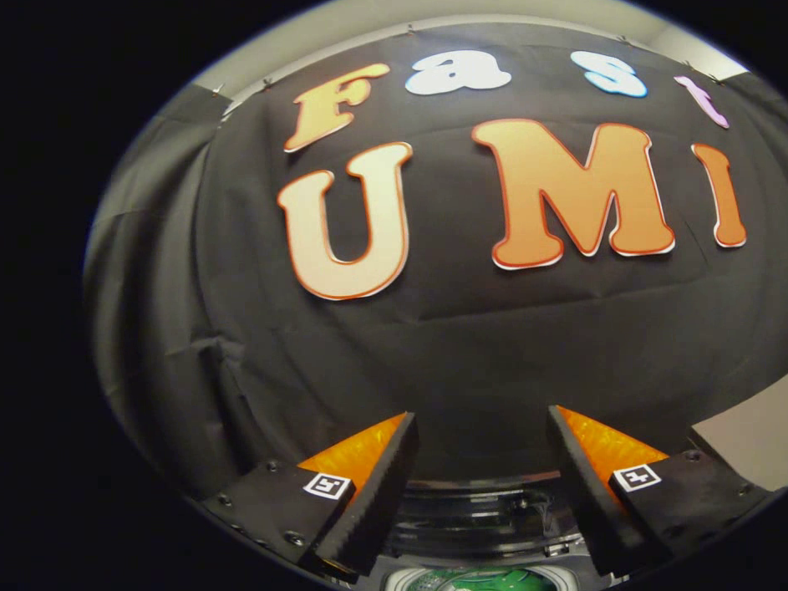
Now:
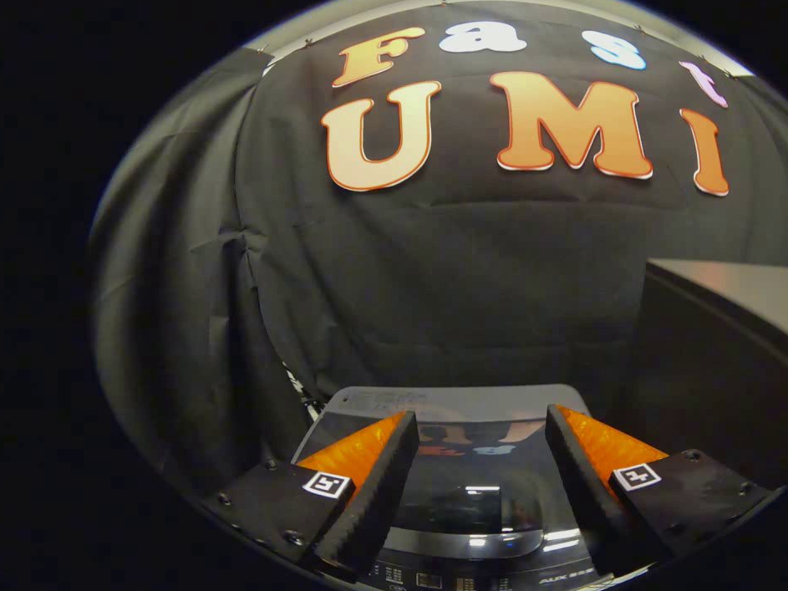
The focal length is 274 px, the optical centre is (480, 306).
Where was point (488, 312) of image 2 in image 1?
[498, 424]
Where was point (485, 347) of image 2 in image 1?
[498, 454]
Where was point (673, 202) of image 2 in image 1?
[694, 272]
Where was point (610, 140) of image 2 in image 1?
[627, 209]
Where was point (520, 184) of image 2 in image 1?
[523, 287]
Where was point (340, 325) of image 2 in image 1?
[339, 432]
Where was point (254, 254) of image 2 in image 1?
[233, 363]
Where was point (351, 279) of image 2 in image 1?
[342, 392]
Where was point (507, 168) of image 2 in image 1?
[506, 268]
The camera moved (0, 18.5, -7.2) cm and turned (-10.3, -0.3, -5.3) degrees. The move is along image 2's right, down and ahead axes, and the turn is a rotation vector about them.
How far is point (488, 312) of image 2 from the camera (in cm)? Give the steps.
In image 1: (498, 424)
Lens distortion: too large to triangulate
Depth by eye: about 67.8 cm
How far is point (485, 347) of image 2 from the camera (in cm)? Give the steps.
In image 1: (498, 454)
Lens distortion: too large to triangulate
Depth by eye: about 71.9 cm
